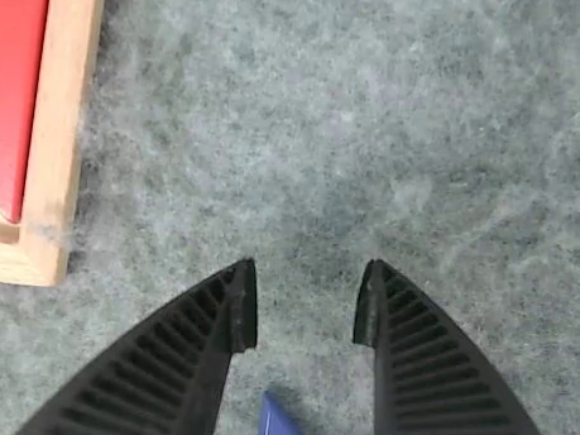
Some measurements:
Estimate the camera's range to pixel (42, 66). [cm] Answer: 13.1 cm
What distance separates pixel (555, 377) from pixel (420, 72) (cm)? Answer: 9.5 cm
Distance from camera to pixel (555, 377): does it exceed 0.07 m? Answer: yes
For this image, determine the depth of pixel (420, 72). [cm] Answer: 14.7 cm
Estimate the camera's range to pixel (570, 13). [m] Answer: 0.148 m
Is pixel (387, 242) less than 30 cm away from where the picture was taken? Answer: yes
